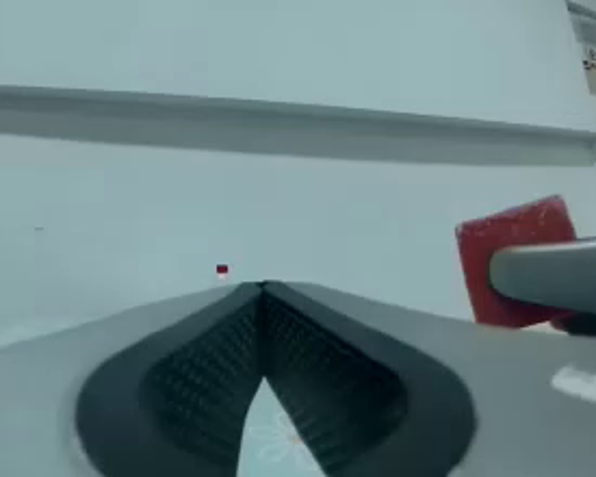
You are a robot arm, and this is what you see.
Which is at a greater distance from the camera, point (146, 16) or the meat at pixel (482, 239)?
point (146, 16)
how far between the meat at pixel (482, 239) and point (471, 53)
roughly 137.7 cm
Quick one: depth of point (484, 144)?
roughly 136.9 cm
